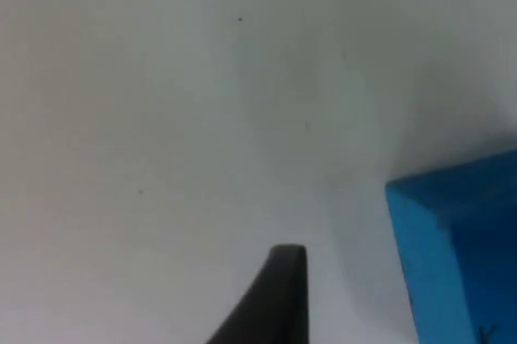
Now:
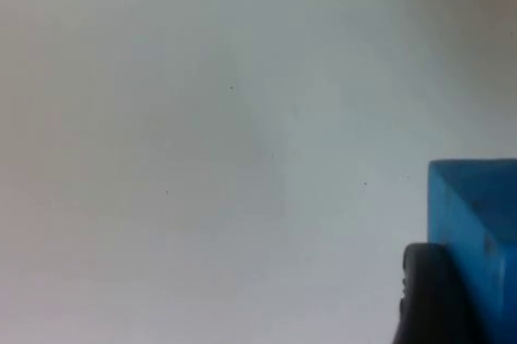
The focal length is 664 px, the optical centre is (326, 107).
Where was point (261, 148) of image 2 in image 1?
[292, 112]
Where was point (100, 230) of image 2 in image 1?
[36, 250]
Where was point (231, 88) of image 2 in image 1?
[243, 15]
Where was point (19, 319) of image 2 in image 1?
out of view
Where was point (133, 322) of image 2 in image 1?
out of view
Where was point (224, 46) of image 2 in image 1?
out of view
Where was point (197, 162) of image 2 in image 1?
[189, 137]
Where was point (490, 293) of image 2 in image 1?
on the gripper
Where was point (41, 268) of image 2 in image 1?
out of view
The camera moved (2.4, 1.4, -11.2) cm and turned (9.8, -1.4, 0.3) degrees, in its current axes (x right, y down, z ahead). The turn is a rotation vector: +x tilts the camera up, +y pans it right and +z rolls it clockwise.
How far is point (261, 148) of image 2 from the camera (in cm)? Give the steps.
Same point in image 1: (292, 112)
Lens distortion: small
With the camera's turn undone = (292, 112) rotated by (-9.8, 1.4, -0.3) degrees = (308, 227)
Parallax in y = 227 − 148 = 79 px
Pixels from centre = 227 − 107 = 120 px
Depth = (focal length × move down − pixels from centre × move ahead) / parallax = (664 × 1.4 − 120 × (-11.2)) / 79 = (929.6 − (-1344)) / 79 = 2273.6 / 79 = 28.8 cm
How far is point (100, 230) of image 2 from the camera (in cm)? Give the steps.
Same point in image 1: (36, 250)
Lens distortion: small
With the camera's turn undone = (36, 250) rotated by (-9.8, 1.4, -0.3) degrees = (41, 374)
Parallax in y = 374 − 230 = 144 px
Pixels from centre = 374 − 107 = 267 px
Depth = (focal length × move down − pixels from centre × move ahead) / parallax = (664 × 1.4 − 267 × (-11.2)) / 144 = (929.6 − (-2990.4)) / 144 = 3920 / 144 = 27.2 cm
